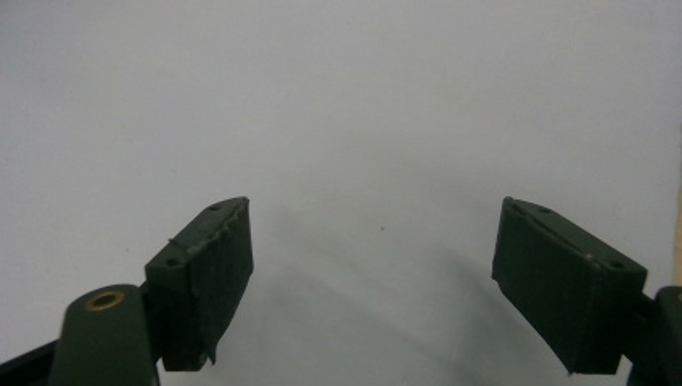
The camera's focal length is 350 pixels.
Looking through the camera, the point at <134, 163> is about 14cm away.
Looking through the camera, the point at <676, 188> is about 13cm away.
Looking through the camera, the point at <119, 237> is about 12cm away.
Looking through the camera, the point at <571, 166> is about 14cm away.
